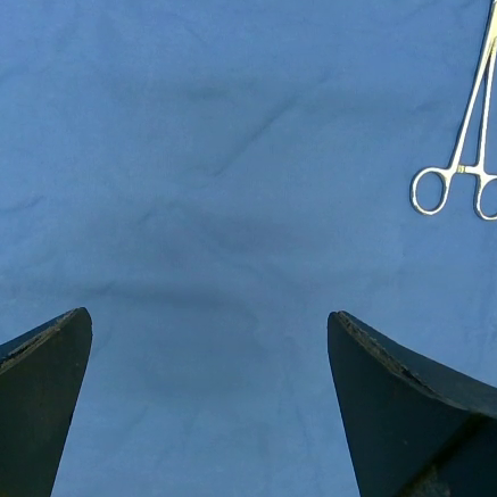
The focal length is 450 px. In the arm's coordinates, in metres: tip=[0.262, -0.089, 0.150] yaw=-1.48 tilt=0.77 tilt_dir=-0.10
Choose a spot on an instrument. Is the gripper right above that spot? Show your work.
Instrument: at (486, 66)
Spot straight below the gripper: (182, 267)
Offset right in the image ≈ 0.198 m
Offset up in the image ≈ 0.130 m
Image right, in the arm's axes = (cos(yaw), sin(yaw)) = (cos(-1.48), sin(-1.48)) = (0.091, -0.996)
Image up, in the arm's axes = (-sin(yaw), cos(yaw)) = (0.996, 0.091)
Move = offset right × image right + offset up × image up = 0.198 × (0.091, -0.996) + 0.130 × (0.996, 0.091) = (0.147, -0.185) m
New position = tip + move = (0.262, -0.089) + (0.147, -0.185) = (0.409, -0.274) m
Length of the move = √(0.147² + (-0.185)²) = 0.236 m
Lined up (within 0.02 m)? 0.236 ≥ 0.02, so no
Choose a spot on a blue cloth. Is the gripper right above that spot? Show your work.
Blue cloth: at (185, 165)
Spot straight below the gripper: (182, 267)
Offset right in the image ≈ 0.002 m
Offset up in the image ≈ 0.062 m
Image right, in the arm's axes = (cos(yaw), sin(yaw)) = (cos(-1.48), sin(-1.48)) = (0.091, -0.996)
Image up, in the arm's axes = (-sin(yaw), cos(yaw)) = (0.996, 0.091)
Move = offset right × image right + offset up × image up = 0.002 × (0.091, -0.996) + 0.062 × (0.996, 0.091) = (0.062, 0.004) m
New position = tip + move = (0.262, -0.089) + (0.062, 0.004) = (0.324, -0.085) m
Length of the move = √(0.062² + 0.004²) = 0.062 m
Lined up (within 0.02 m)? 0.062 ≥ 0.02, so no
